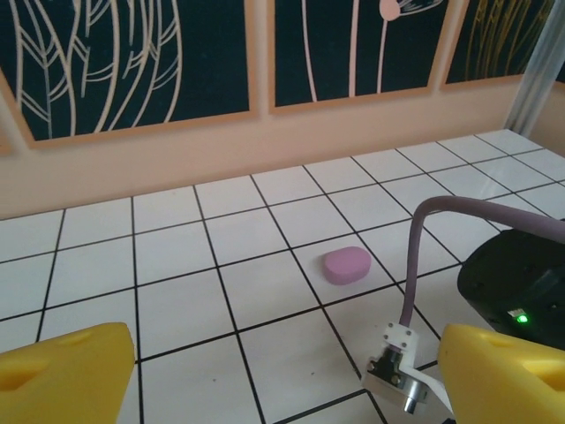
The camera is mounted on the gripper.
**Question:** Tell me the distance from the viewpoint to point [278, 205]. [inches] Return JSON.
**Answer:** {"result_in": 21.6}

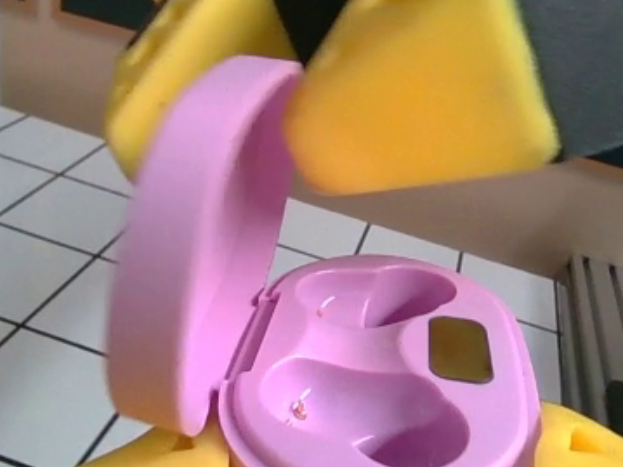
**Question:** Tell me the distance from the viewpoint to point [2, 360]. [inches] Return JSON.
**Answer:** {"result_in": 18.7}

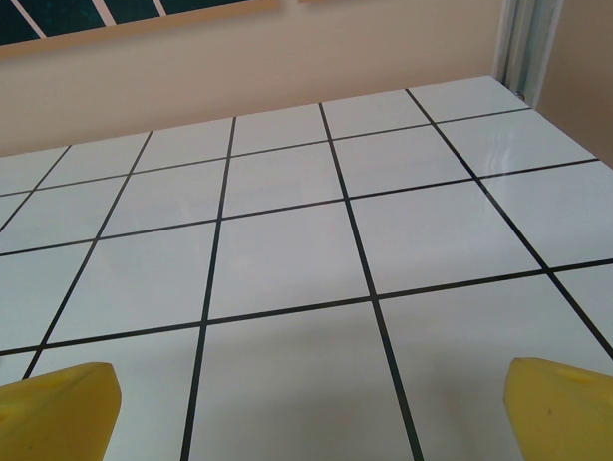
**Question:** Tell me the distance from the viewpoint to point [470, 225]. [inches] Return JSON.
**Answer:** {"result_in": 10.3}

